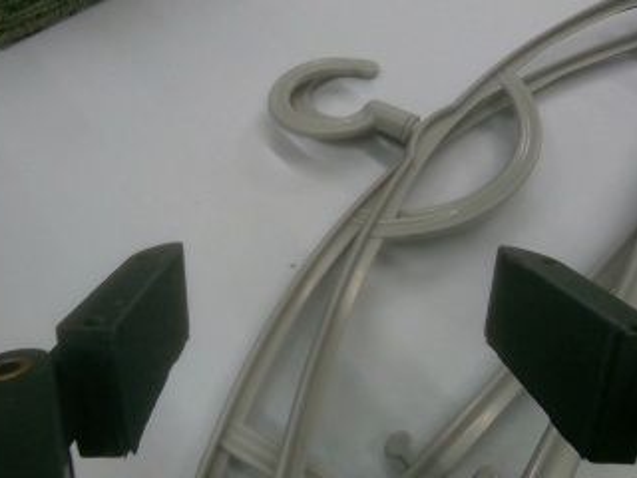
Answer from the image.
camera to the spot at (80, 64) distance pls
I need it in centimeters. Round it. 28cm
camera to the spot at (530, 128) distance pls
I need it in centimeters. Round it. 21cm
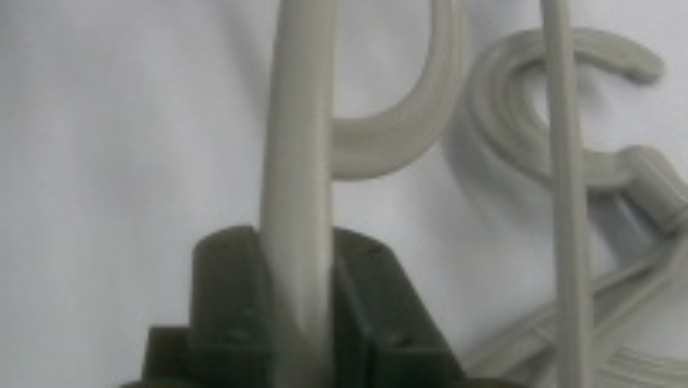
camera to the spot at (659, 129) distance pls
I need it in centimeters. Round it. 27cm
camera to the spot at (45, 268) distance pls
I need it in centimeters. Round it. 22cm
